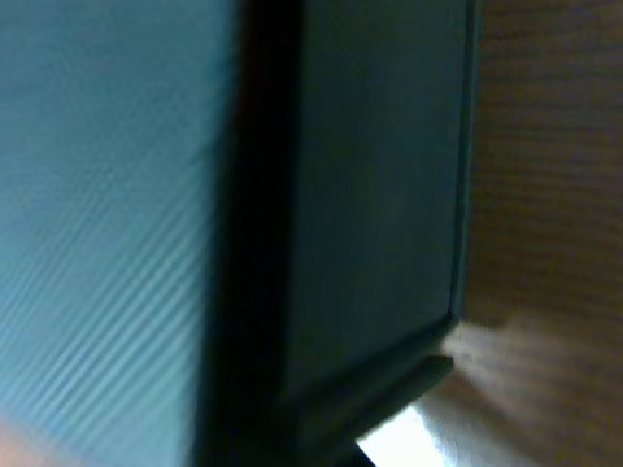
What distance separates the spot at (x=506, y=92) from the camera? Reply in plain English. Along the camera's viewing axis, the spot at (x=506, y=92) is 4.1 in out.
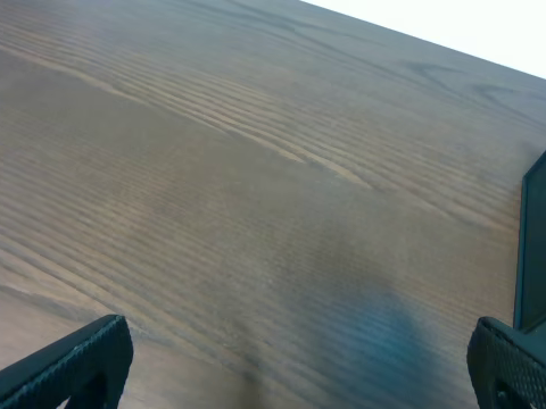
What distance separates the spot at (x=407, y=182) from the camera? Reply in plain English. Along the camera's viewing axis, the spot at (x=407, y=182) is 12.8 in out.
